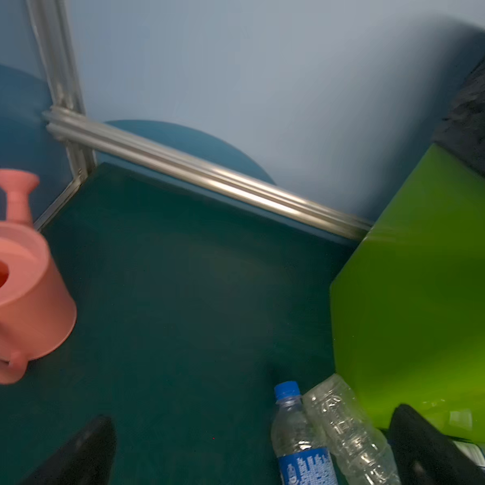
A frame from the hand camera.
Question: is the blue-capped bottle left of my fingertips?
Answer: No.

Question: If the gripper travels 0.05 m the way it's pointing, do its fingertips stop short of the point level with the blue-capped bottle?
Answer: Yes.

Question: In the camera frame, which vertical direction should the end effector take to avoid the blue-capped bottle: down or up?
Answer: Up.

